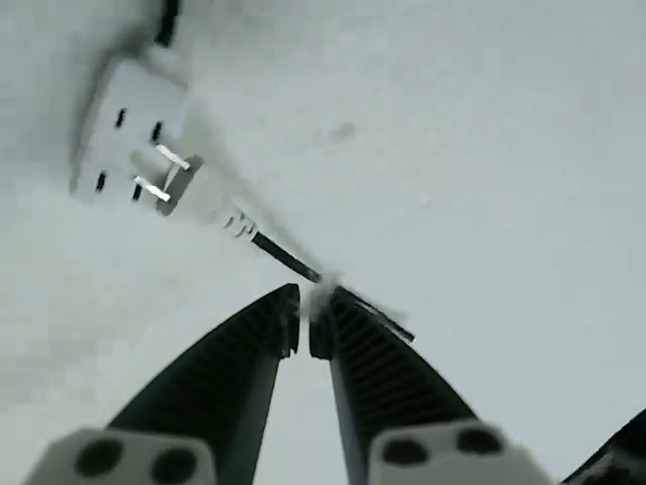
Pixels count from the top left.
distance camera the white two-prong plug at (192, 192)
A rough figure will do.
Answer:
around 0.18 m
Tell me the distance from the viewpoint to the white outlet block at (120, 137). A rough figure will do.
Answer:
around 0.15 m
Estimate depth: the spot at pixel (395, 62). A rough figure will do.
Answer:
around 0.20 m
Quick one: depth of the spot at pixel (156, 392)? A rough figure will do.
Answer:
around 0.09 m
